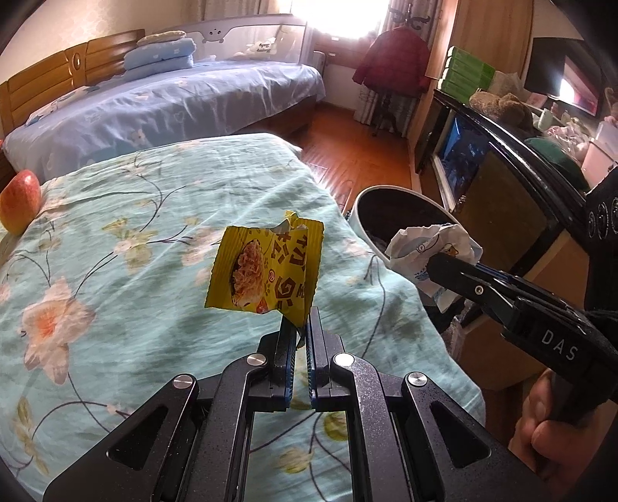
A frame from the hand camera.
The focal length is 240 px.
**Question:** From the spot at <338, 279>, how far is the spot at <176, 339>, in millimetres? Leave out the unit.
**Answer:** 128

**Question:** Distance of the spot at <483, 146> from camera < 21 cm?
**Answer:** no

